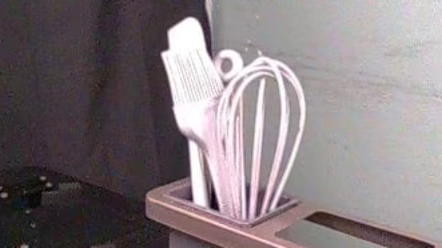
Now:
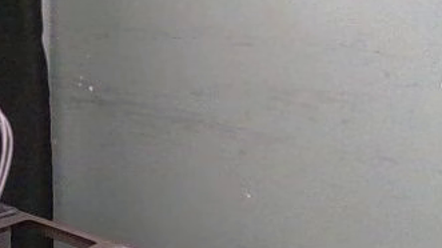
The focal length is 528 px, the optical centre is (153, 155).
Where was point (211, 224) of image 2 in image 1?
[404, 202]
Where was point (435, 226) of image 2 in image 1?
out of view
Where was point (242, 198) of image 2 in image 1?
out of view
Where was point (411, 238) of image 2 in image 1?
out of view
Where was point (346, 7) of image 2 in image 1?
out of view
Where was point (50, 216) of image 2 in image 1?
hidden
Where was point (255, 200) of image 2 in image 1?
out of view
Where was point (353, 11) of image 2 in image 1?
out of view
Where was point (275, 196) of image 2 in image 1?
out of view
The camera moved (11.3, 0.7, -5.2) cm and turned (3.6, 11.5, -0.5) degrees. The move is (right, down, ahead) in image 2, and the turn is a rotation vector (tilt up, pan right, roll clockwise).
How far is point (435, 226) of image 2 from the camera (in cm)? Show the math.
In image 1: out of view, so can't triangulate
Depth ≈ 69.8 cm
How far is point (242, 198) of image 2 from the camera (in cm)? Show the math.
In image 1: out of view, so can't triangulate
Depth ≈ 84.0 cm
